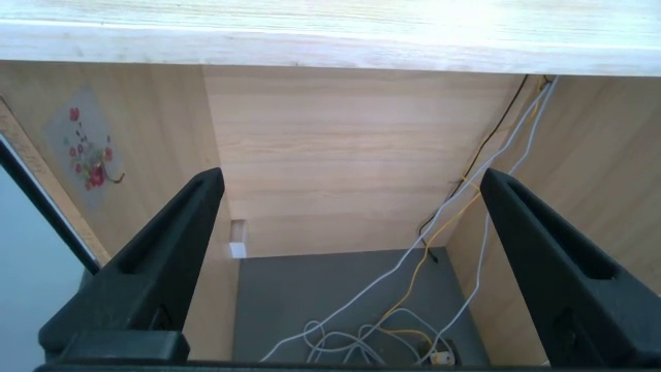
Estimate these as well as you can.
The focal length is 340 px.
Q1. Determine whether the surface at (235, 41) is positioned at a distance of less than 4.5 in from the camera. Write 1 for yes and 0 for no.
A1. 0

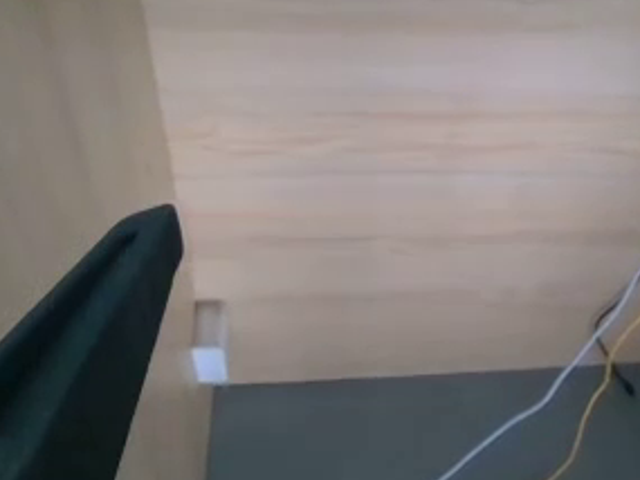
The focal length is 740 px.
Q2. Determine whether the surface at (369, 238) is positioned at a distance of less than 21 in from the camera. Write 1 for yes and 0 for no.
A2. 0

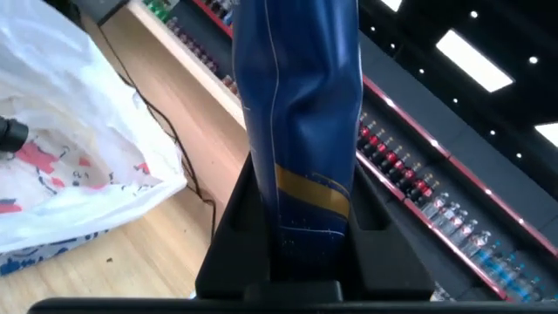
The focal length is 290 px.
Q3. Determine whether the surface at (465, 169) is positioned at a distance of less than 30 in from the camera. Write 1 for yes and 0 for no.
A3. 0

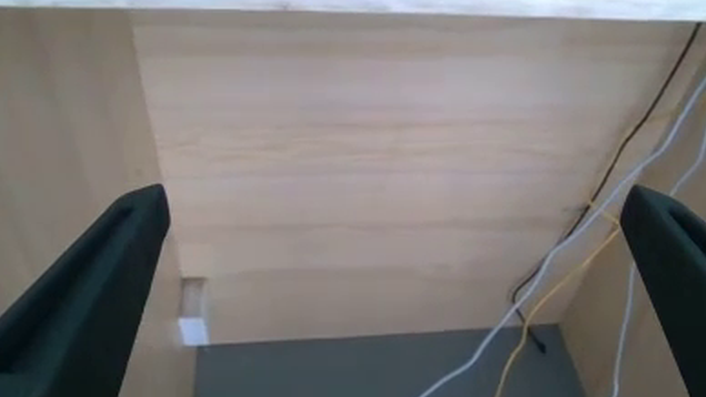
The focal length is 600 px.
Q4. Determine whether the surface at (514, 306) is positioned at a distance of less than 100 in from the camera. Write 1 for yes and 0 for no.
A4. 1

